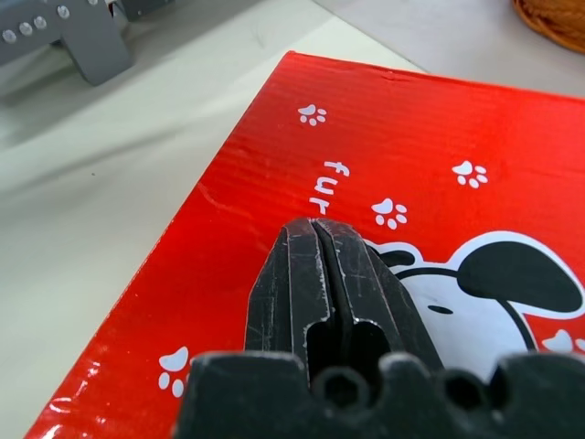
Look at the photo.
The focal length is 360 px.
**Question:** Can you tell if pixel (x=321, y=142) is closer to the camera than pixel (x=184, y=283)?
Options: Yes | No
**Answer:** No

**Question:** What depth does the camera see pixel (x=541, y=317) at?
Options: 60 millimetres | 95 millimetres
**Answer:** 95 millimetres

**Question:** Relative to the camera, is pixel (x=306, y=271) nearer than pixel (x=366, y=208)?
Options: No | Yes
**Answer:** Yes

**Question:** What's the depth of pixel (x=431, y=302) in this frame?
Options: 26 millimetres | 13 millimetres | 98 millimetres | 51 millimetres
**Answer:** 98 millimetres

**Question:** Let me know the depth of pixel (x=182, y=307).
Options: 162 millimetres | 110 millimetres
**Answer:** 110 millimetres

